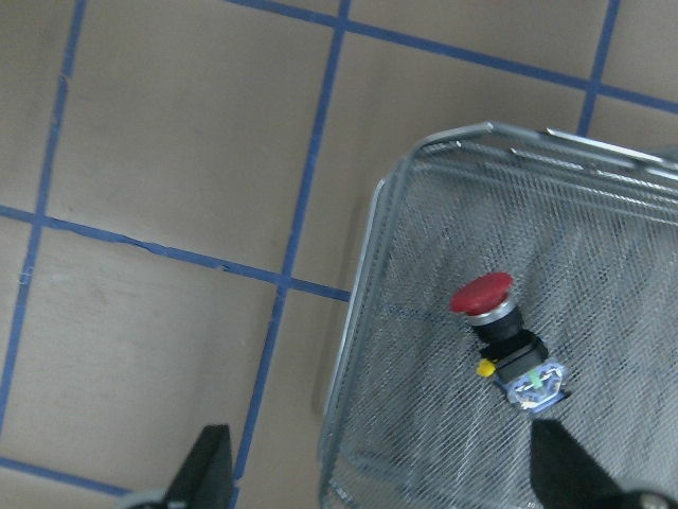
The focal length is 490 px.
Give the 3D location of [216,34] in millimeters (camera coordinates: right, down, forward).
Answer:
(-113, -200, 448)

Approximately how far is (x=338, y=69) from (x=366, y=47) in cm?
3.2

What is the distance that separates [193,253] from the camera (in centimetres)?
46.0

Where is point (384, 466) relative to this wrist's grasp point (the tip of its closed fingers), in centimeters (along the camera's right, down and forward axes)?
(2.7, 13.6, 29.0)

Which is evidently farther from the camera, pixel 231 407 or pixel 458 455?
pixel 231 407

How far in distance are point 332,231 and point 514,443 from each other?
0.251 m

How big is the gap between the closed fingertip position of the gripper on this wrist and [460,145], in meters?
0.214

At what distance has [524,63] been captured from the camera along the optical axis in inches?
17.49

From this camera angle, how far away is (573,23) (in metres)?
0.441

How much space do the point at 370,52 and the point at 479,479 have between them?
39.7 centimetres

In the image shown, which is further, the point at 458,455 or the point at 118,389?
the point at 118,389

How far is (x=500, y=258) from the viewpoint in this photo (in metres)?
0.438

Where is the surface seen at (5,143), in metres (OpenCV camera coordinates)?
(-0.314, -0.104, 0.458)

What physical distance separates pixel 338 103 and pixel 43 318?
1.127 ft

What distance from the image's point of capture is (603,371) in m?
0.443

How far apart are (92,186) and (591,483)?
466 mm

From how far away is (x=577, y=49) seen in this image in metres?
0.442

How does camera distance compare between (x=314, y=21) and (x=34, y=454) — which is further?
(x=34, y=454)

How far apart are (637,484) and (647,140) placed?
31.4 centimetres

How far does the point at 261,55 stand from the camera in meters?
0.449

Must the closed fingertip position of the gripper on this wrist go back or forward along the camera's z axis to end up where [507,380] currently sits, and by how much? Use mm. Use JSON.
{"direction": "forward", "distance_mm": 221}

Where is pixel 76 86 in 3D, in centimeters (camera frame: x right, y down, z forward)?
(-24.4, -15.5, 45.4)

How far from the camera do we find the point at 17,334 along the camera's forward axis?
0.468 metres

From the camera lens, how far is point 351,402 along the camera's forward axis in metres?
0.449

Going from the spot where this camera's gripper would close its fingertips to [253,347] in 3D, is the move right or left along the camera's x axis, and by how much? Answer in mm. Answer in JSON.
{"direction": "left", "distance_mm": 94}
